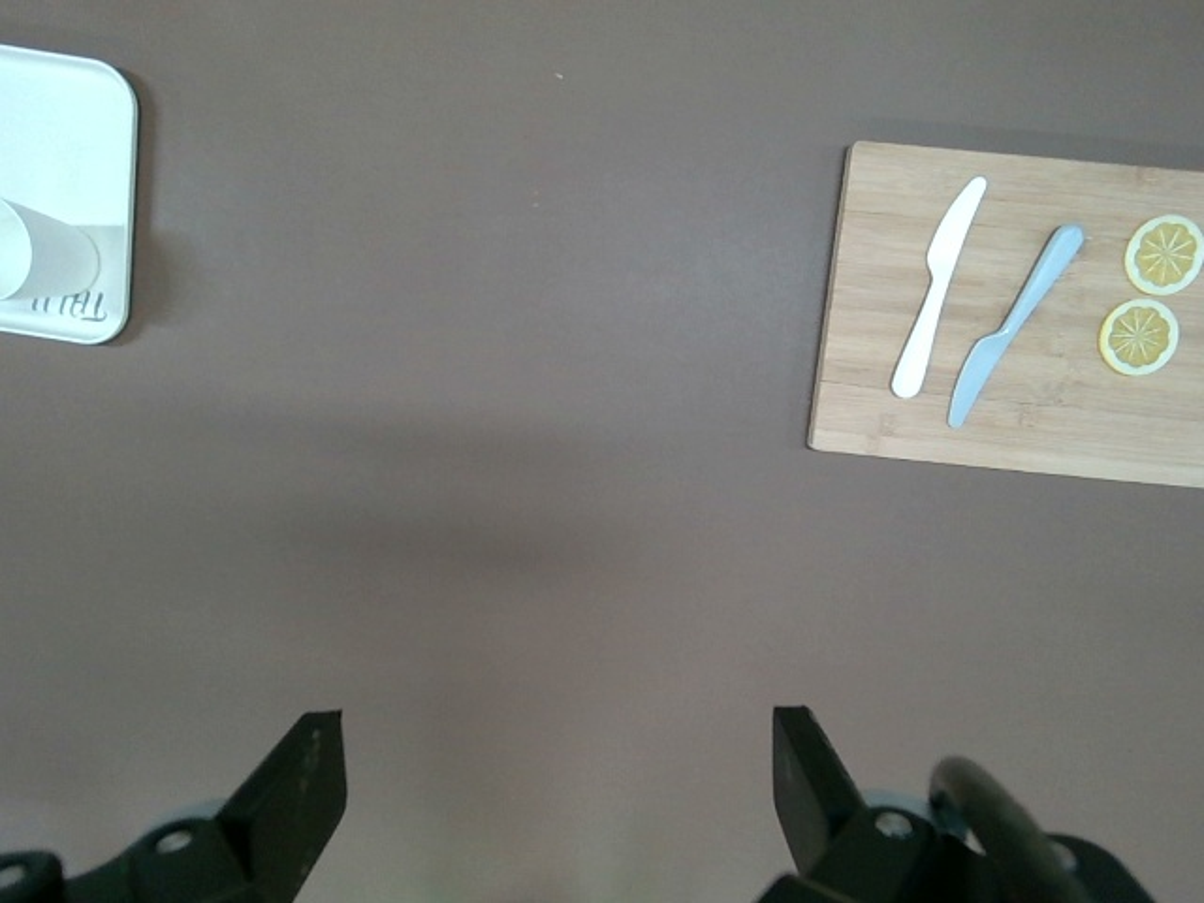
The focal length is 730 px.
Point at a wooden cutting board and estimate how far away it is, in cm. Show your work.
Position in the image: (1056, 412)
Endpoints: (1005, 467), (1033, 158)
Size in pixels = √((1033 − 1005)² + (467 − 158)²) = 310 px
Real size ≈ 23.7 cm
Distance from the camera = focal length × real size ÷ size in pixels = 730 × 23.7 ÷ 310 = 55.8 cm
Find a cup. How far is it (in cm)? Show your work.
Position in the image: (47, 254)
Endpoints: (49, 217), (49, 296)
Size in pixels = 296 − 217 = 79 px
Real size ≈ 6.1 cm
Distance from the camera = focal length × real size ÷ size in pixels = 730 × 6.1 ÷ 79 = 56.4 cm
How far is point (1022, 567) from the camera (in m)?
0.61
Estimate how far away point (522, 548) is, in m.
0.62
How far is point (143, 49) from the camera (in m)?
0.57
